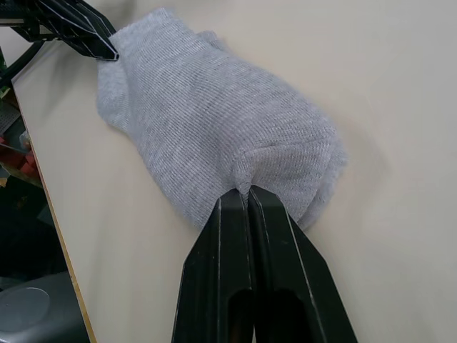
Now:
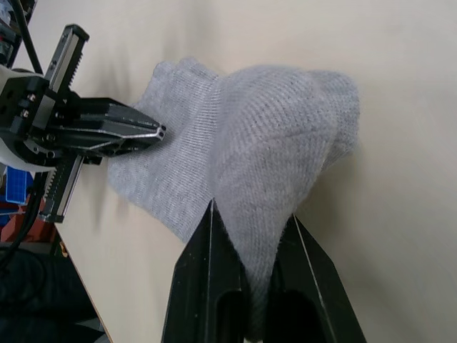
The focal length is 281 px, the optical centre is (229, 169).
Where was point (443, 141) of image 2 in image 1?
[447, 162]
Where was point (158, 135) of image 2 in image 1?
moved
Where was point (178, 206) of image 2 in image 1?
moved
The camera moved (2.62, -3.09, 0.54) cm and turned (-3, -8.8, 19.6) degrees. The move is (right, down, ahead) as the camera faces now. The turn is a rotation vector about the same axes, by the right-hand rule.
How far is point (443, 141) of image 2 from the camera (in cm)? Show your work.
Match in image 1: (447, 162)
Lens distortion: small
With the camera's turn undone = (447, 162) rotated by (3, 8.8, -19.6) degrees = (507, 53)
Shift in y = 53 − 141 = -88 px
Pixels from centre = 53 − 169 = -116 px
Depth = (focal length × move down − pixels from centre × move ahead) / shift = (281 × (-3.09) − (-116) × 0.54) / (-88) = (-868.29 − (-62.64)) / (-88) = -805.65 / (-88) = 9.2 cm
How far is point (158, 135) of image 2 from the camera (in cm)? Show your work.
Match in image 1: it moved, so can't triangulate
Depth ≈ 14.1 cm
